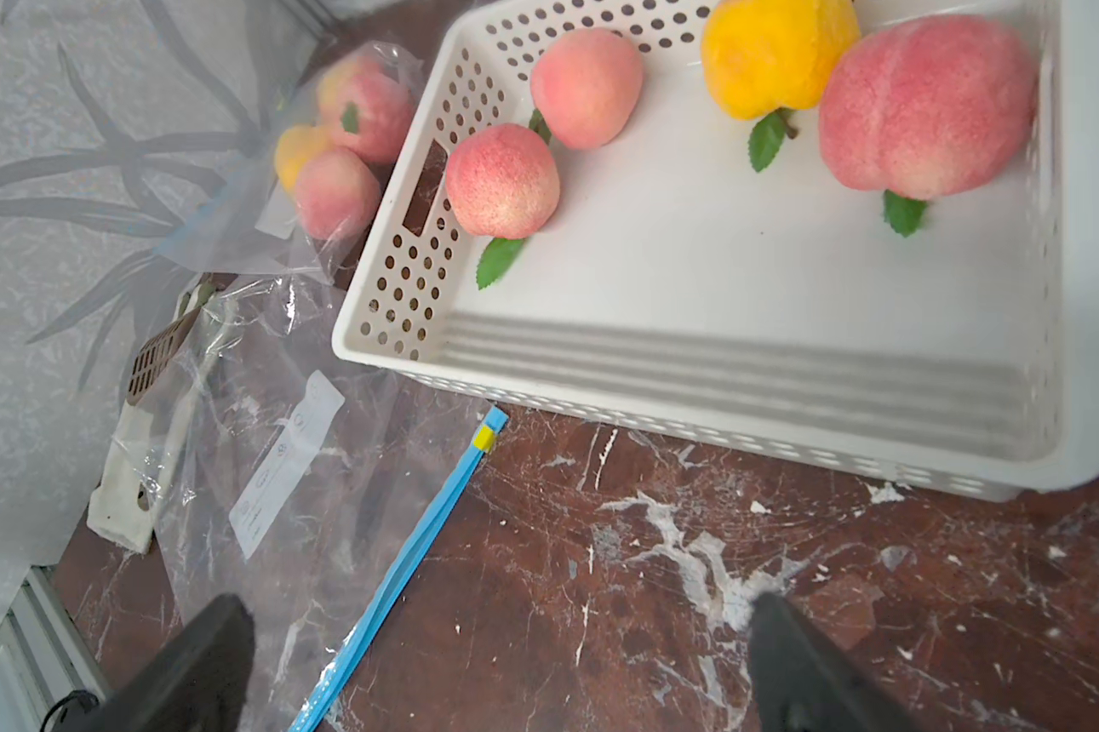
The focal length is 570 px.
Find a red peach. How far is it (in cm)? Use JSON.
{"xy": [499, 168], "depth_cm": 35.8}
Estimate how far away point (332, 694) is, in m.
0.351
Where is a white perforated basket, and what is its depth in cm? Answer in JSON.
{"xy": [720, 306], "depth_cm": 31.1}
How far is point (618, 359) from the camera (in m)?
0.333
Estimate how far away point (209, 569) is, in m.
0.469
